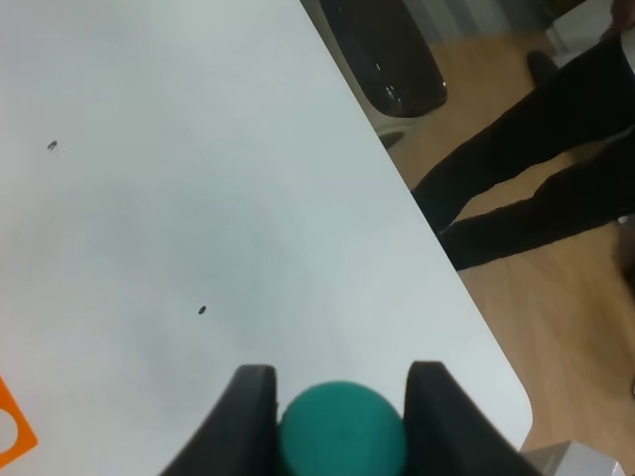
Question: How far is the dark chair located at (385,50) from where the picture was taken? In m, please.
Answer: From the look of it, the dark chair located at (385,50) is 1.432 metres from the camera.

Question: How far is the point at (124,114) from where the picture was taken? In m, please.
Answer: From the look of it, the point at (124,114) is 0.452 metres from the camera.

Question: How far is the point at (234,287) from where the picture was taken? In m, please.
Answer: From the look of it, the point at (234,287) is 0.459 metres from the camera.

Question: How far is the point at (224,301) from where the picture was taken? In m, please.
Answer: From the look of it, the point at (224,301) is 0.447 metres from the camera.

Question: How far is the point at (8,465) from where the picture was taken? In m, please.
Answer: From the look of it, the point at (8,465) is 0.313 metres from the camera.

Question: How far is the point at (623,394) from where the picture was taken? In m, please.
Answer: From the look of it, the point at (623,394) is 3.034 metres from the camera.

